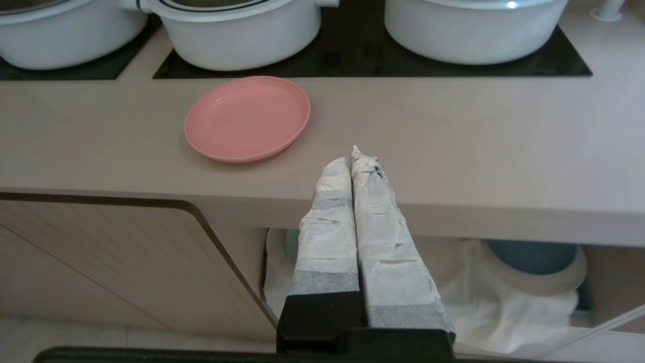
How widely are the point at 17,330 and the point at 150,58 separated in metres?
1.274

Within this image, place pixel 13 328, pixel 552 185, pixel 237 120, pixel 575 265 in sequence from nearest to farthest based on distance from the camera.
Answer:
pixel 552 185
pixel 237 120
pixel 575 265
pixel 13 328

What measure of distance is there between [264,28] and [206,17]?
0.306 feet

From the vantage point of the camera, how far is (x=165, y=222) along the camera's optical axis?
48.9 cm

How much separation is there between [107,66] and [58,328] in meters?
1.117

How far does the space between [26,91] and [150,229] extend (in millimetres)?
415

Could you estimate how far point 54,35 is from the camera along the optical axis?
596mm

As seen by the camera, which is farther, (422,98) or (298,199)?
(422,98)

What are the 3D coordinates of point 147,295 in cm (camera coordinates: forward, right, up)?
(80.2, -44.2, -28.0)

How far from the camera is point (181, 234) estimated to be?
0.514m

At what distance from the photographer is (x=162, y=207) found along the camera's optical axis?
0.459 metres

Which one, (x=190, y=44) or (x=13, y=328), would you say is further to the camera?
(x=13, y=328)

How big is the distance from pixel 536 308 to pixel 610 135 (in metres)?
0.441

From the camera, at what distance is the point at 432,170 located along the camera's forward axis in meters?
0.426

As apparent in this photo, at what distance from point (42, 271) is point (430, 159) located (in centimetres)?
90.0

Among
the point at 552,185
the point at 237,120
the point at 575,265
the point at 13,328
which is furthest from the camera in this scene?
the point at 13,328

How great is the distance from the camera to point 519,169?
415mm

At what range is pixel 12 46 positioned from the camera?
1.999 feet

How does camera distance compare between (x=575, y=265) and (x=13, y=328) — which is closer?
(x=575, y=265)

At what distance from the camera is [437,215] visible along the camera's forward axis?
0.408 metres

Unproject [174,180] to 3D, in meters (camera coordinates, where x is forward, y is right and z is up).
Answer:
(0.449, -0.210, 0.005)

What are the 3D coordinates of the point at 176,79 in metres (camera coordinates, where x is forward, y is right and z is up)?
(0.605, -0.280, 0.195)

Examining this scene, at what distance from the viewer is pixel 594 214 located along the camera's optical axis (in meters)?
0.375
